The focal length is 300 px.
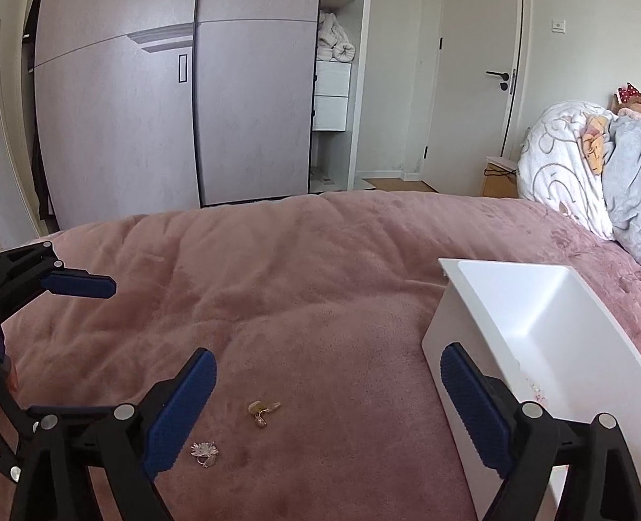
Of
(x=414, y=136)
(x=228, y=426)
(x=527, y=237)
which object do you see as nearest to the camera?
(x=228, y=426)

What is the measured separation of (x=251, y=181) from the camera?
1.540m

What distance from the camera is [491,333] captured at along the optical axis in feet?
0.524

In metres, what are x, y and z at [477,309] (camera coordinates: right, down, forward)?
(0.103, 0.032, 0.177)

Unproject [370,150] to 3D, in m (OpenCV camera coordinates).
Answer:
(0.393, -0.874, 2.253)

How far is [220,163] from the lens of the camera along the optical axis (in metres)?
1.430

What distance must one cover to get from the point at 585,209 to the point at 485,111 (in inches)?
53.07

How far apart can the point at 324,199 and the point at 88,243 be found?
359mm

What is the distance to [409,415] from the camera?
20.9cm

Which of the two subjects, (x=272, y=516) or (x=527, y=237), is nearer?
(x=272, y=516)

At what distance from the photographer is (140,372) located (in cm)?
21.4

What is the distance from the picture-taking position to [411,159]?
93.57 inches

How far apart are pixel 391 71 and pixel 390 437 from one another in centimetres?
235.7

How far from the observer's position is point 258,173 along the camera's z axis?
1.532 m

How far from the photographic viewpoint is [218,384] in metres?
0.224

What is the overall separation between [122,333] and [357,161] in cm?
224.9

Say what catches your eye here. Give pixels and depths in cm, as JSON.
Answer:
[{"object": "wardrobe", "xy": [173, 99], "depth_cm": 114.9}, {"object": "door", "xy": [482, 59], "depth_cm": 141.7}, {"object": "earring", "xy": [263, 409], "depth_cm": 20.8}, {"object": "bin", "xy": [576, 339], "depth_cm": 21.6}]
